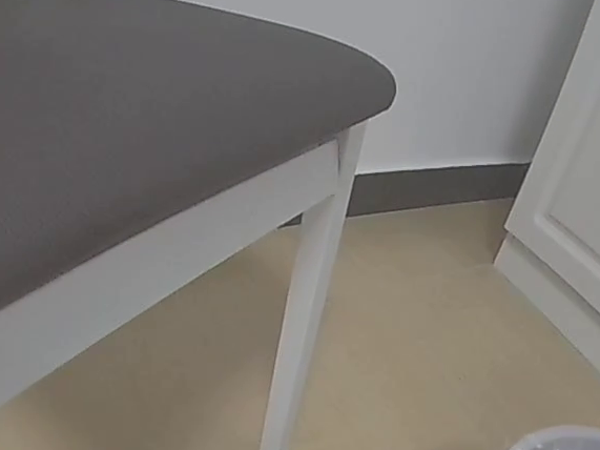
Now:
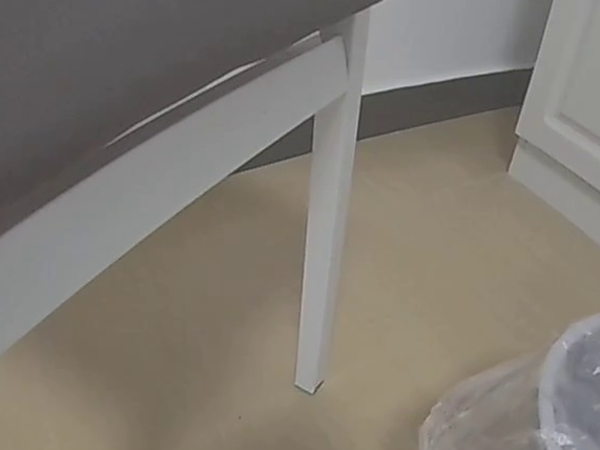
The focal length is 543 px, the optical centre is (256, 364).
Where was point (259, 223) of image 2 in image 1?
[243, 288]
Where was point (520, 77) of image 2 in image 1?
[516, 172]
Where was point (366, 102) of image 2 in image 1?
[359, 188]
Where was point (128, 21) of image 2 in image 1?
[128, 130]
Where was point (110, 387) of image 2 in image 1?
[79, 434]
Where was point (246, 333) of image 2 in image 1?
[218, 397]
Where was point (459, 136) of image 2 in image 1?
[451, 223]
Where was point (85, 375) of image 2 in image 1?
[56, 419]
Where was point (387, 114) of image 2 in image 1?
[383, 194]
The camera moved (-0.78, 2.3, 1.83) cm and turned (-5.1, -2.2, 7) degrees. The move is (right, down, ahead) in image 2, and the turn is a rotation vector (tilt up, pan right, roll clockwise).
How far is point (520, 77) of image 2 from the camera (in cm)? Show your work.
Match in image 1: (516, 172)
Lens distortion: too large to triangulate
Depth: about 102.9 cm
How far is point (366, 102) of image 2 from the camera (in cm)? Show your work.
Match in image 1: (359, 188)
Lens distortion: too large to triangulate
Depth: about 90.8 cm
